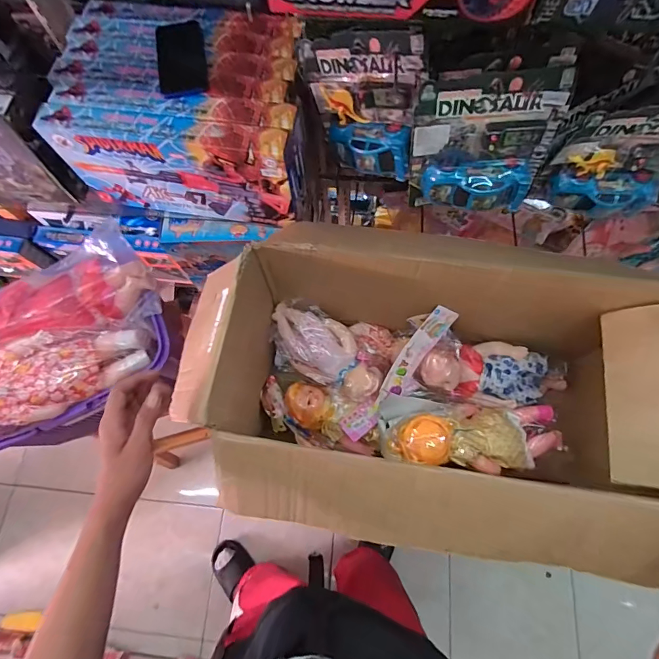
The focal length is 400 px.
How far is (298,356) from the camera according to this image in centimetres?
76.4

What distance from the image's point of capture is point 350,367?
2.498ft

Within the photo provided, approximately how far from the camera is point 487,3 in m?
0.368

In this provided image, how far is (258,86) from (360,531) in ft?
2.234

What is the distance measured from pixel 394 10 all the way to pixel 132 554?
1.557 m

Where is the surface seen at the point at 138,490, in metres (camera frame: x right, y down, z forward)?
(-0.216, 0.183, 0.450)

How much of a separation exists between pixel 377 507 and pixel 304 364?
0.323 meters

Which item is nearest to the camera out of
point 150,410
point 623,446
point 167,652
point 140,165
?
point 150,410

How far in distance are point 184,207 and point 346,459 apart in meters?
0.565

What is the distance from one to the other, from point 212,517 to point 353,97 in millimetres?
1344

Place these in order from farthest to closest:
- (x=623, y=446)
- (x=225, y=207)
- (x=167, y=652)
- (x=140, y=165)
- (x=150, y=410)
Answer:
(x=167, y=652), (x=225, y=207), (x=140, y=165), (x=623, y=446), (x=150, y=410)

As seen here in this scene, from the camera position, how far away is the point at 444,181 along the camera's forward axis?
61.4 cm

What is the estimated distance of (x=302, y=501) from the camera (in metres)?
0.519

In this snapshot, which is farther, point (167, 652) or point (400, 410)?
point (167, 652)

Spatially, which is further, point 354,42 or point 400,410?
point 400,410

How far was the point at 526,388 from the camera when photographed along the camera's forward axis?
0.786 meters

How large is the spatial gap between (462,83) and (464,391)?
1.716 ft

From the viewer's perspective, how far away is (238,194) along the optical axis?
70.1 centimetres

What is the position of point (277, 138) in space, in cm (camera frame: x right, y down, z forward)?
(-7.7, -28.7, 59.5)

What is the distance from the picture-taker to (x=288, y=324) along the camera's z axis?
2.498ft

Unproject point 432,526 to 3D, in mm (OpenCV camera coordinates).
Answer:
(133, 253, 510)

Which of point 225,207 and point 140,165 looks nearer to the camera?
point 140,165

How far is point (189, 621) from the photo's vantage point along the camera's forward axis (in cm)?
125.6
